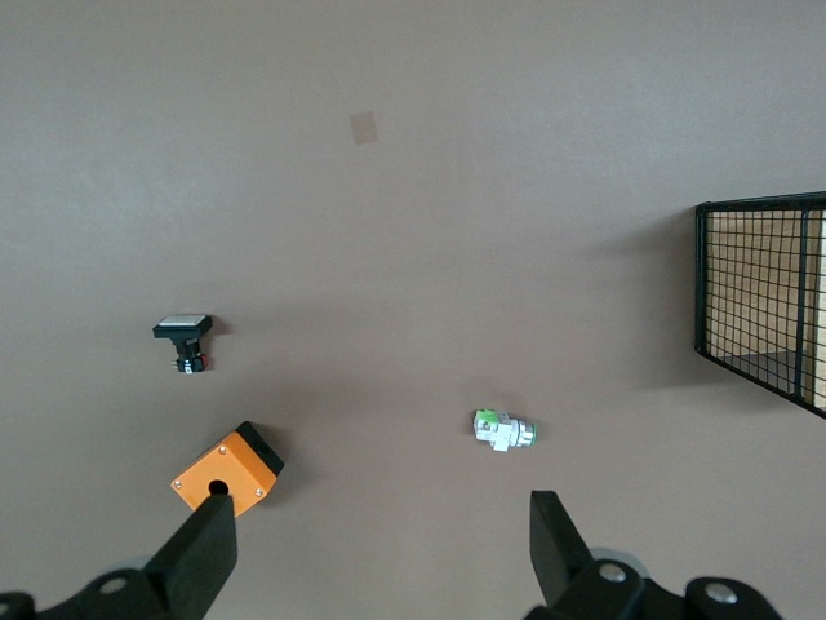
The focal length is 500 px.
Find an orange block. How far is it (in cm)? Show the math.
Location: (239, 468)
Opposite edges: (208, 452), (252, 504)
Apparent size = sqrt((252 - 208)^2 + (504 - 452)^2) = 68 px
True size: about 7.0 cm
Distance from the camera = focal length * true size / apparent size = 500 * 7.0 / 68 = 51.5 cm
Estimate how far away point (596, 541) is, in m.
0.58
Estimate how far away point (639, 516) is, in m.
0.57
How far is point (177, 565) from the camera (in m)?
0.12
